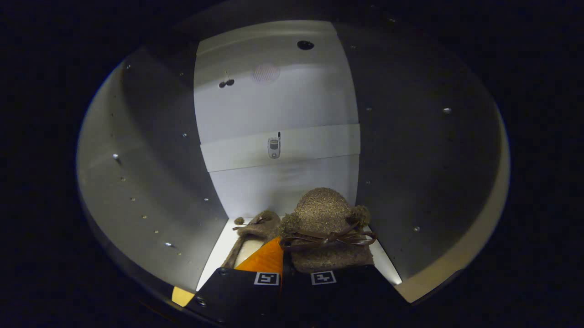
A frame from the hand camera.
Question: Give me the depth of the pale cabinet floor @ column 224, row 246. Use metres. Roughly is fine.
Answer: 0.26

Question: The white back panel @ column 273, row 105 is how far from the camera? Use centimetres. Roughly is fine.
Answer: 27

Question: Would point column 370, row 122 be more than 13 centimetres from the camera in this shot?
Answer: yes

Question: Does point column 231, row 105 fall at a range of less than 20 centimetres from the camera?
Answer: no

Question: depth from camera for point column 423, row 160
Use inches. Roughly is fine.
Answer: 5

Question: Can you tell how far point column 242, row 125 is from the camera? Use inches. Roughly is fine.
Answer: 11

